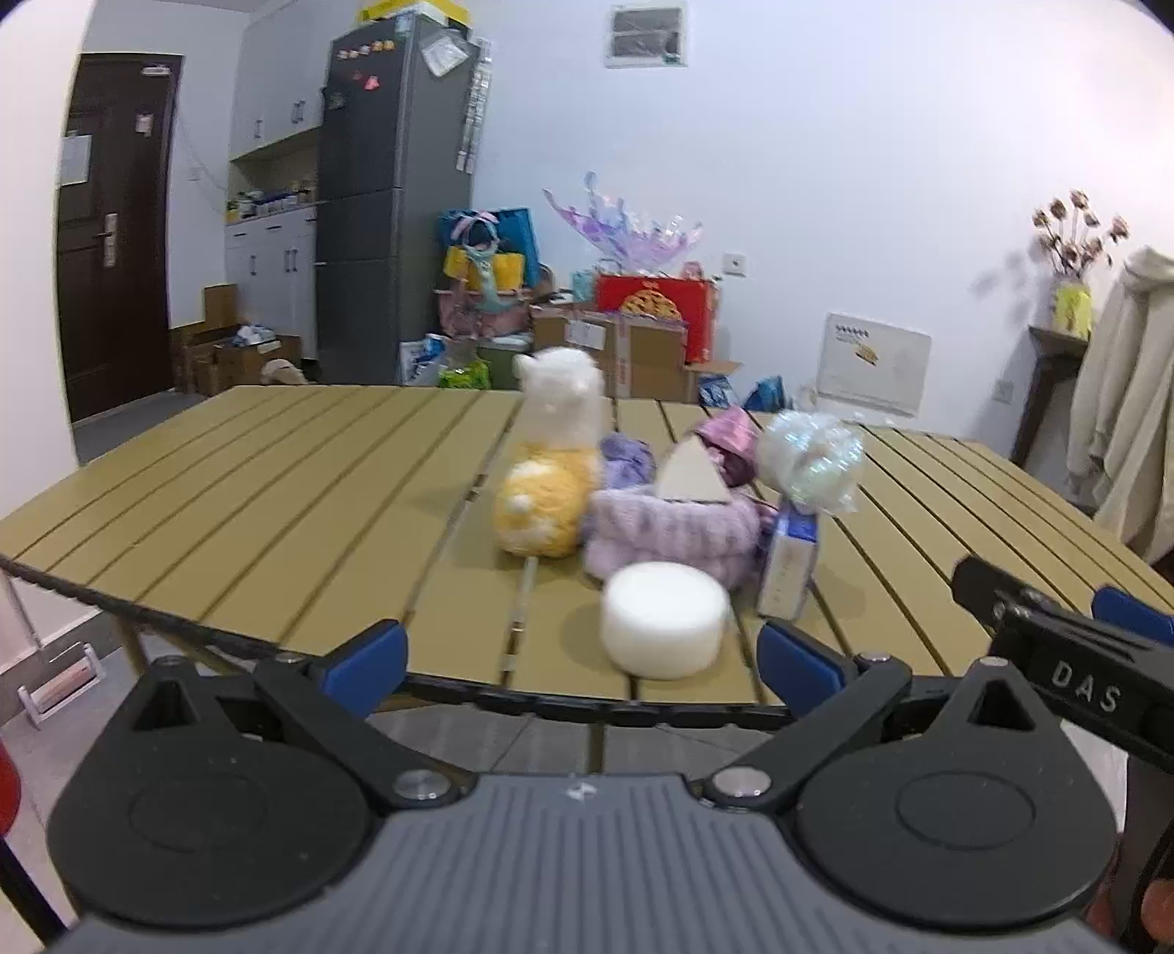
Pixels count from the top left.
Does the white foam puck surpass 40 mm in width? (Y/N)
Y
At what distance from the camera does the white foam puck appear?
251 mm from the camera.
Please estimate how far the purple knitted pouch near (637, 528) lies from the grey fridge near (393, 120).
I get 2277 mm.
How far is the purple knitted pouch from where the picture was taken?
It's 307 mm away.
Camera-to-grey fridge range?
I'd say 1778 mm.
